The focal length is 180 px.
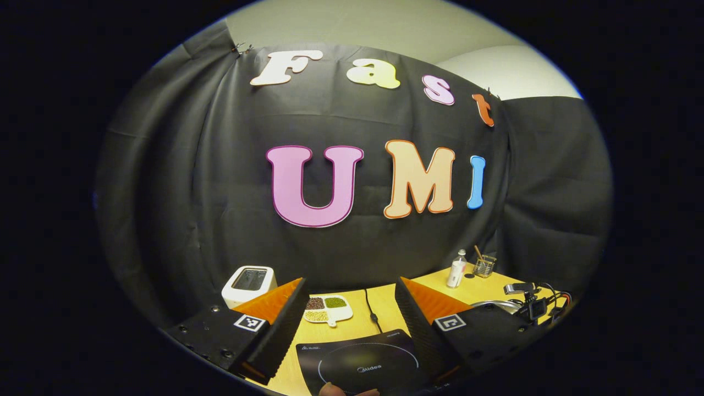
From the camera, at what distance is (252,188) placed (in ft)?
1.670

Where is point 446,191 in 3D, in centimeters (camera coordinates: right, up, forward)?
(39.0, 4.4, 65.0)

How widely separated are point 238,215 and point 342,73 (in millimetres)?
721

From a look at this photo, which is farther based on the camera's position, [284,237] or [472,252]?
[472,252]

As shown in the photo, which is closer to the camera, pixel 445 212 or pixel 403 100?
pixel 403 100

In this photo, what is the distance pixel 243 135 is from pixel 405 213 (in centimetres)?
65.9

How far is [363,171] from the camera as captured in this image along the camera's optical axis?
0.569 meters

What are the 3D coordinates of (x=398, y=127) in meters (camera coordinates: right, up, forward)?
(0.170, 0.306, 0.581)

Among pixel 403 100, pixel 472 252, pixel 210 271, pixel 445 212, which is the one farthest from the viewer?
pixel 472 252

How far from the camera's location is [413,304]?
0.305 ft

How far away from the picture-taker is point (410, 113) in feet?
1.923

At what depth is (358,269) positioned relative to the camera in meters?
0.610

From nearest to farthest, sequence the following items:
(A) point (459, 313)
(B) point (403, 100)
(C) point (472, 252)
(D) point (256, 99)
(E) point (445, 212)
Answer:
(A) point (459, 313)
(D) point (256, 99)
(B) point (403, 100)
(E) point (445, 212)
(C) point (472, 252)

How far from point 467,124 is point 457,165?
0.284m

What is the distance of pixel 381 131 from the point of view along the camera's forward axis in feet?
1.869

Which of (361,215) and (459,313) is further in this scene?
(361,215)

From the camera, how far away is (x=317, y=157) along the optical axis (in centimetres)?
53.9

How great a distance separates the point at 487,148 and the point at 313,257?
1.049m

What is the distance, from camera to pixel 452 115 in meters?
0.639

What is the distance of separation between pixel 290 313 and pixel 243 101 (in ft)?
2.445

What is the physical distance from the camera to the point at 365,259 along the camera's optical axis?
2.006ft

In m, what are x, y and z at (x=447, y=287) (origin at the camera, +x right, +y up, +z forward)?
(0.393, -0.408, 0.566)

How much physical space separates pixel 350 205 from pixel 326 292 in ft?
1.291
